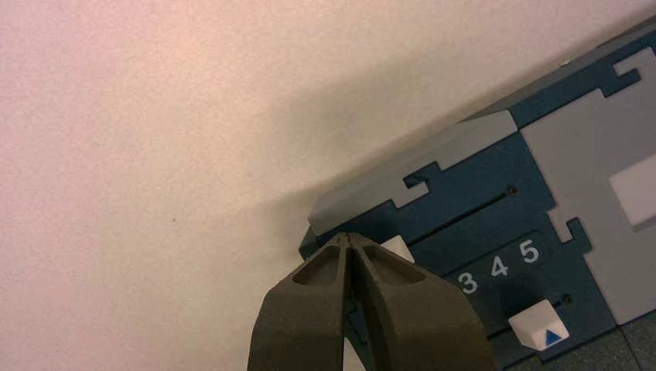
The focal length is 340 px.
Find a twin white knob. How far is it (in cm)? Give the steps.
Location: (539, 328)
Opposite edges: (517, 339), (559, 316)
Apparent span = sqrt((559 - 517)^2 + (339 - 316)^2) = 48 px
Real span: about 1.9 cm
Distance = focal length * real span / apparent span = 340 * 1.9 / 48 = 13.5 cm
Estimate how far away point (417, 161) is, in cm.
14.5
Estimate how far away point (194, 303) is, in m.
0.247
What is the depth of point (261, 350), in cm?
6.9
